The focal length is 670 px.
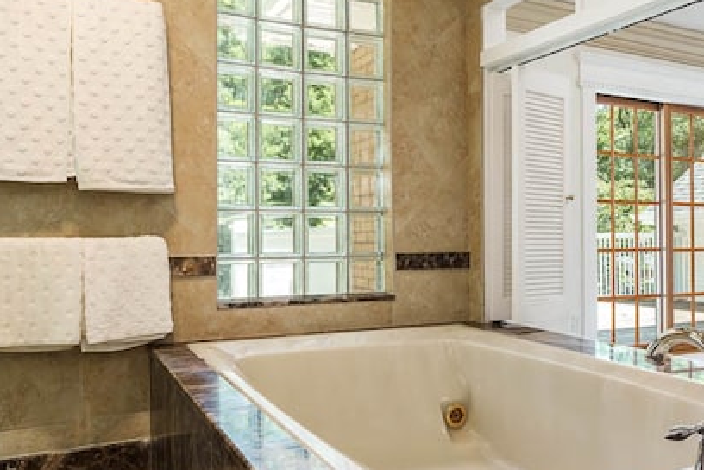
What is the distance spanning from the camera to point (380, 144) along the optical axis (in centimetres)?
310

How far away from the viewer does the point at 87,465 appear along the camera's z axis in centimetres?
251

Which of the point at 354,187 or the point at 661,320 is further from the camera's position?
the point at 661,320

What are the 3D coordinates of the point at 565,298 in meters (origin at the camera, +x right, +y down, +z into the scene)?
(1.10, 0.32, 3.34)

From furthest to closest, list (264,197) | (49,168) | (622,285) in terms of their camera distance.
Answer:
(622,285)
(264,197)
(49,168)

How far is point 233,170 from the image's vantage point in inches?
111

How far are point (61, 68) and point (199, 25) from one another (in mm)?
550

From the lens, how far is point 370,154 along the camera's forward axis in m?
3.13

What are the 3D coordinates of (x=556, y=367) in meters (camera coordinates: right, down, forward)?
(0.69, 0.44, 2.18)

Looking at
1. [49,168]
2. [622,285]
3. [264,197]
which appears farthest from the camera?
[622,285]

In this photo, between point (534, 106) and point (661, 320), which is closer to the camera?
point (534, 106)

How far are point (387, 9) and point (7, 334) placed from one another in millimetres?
2031

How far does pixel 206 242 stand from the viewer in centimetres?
270

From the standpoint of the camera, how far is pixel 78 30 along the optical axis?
96.4 inches

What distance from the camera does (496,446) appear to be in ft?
7.92

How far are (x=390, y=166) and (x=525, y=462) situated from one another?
1414 mm

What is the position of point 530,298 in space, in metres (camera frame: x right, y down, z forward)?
(0.86, 0.30, 3.13)

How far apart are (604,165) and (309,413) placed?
123 inches

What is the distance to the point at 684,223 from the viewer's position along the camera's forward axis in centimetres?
493

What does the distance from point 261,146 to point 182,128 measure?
1.13 ft

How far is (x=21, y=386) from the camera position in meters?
2.47

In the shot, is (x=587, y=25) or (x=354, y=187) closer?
(x=587, y=25)

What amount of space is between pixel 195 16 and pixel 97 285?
111 centimetres
